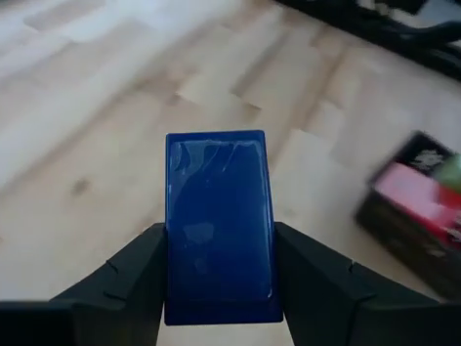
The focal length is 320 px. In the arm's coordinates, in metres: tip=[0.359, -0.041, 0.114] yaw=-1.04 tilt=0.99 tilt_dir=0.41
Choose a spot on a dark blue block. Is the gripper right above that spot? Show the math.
Dark blue block: pixel (221, 227)
Spot straight below the gripper: (221, 234)
Offset right in the image ≈ -0.006 m
Offset up in the image ≈ -0.009 m (as if seen from straight overhead; perspective puts the point's pixel above the landing spot)
Image right, in the arm's axes = (cos(yaw), sin(yaw)) = (cos(-1.04), sin(-1.04)) = (0.506, -0.862)
Image up, in the arm's axes = (-sin(yaw), cos(yaw)) = (0.862, 0.506)
Move = offset right × image right + offset up × image up = -0.006 × (0.506, -0.862) + (-0.009) × (0.862, 0.506) = (-0.011, 0.001) m
Target = tip + move = (0.359, -0.041) + (-0.011, 0.001) = (0.348, -0.040) m
Length of the move = √((-0.011)² + 0.001²) = 0.011 m
Lined up (within 0.02 m)? 0.011 < 0.02, so yes
